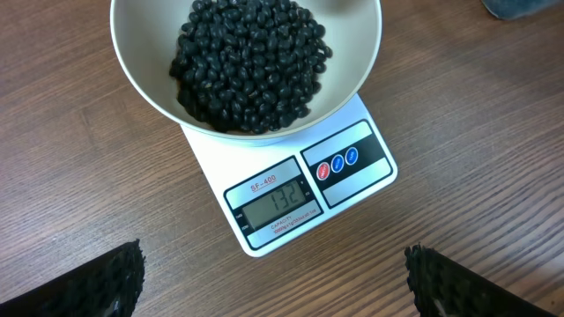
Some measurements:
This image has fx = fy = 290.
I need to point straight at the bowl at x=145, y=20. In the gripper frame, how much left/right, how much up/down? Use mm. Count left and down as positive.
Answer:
(97, -72)
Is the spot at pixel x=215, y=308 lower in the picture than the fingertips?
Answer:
yes
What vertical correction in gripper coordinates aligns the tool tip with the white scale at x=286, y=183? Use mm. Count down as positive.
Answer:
53
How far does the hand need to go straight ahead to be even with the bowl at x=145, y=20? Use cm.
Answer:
15.3
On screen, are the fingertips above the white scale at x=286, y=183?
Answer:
no
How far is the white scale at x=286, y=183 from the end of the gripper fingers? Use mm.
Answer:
149
